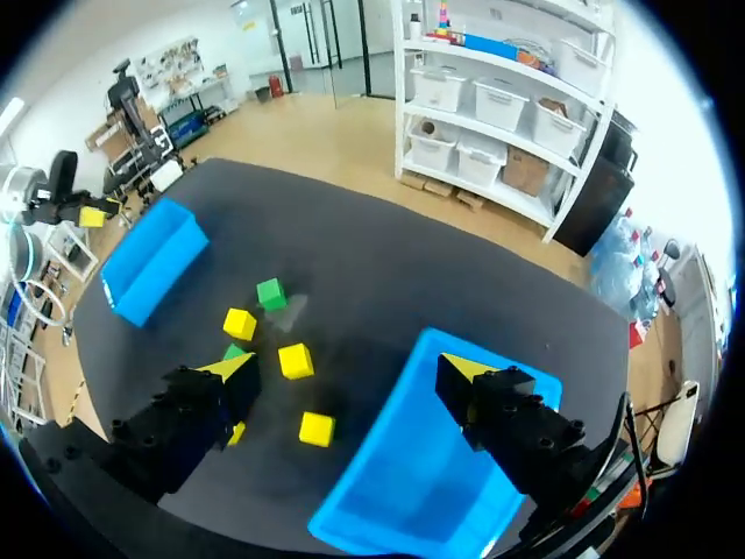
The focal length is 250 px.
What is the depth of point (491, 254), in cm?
33.9
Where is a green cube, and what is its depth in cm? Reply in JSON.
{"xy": [271, 292], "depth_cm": 30.0}
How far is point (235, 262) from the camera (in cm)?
37.3
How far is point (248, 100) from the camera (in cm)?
342.7
